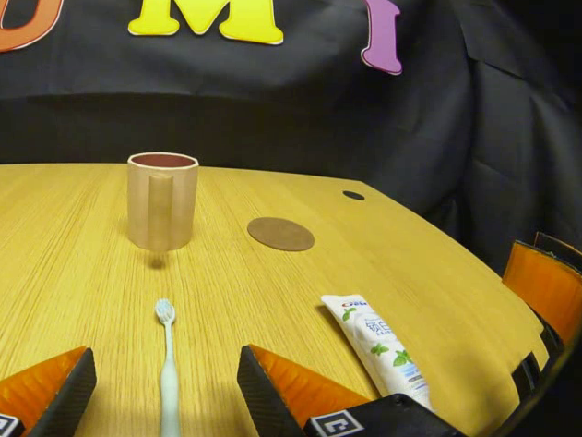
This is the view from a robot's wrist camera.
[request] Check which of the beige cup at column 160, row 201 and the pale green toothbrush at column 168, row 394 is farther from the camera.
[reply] The beige cup
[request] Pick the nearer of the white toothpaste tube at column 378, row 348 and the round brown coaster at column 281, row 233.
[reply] The white toothpaste tube
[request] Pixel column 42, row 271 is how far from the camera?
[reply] 7.7 inches
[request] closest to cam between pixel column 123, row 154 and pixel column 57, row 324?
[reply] Pixel column 57, row 324
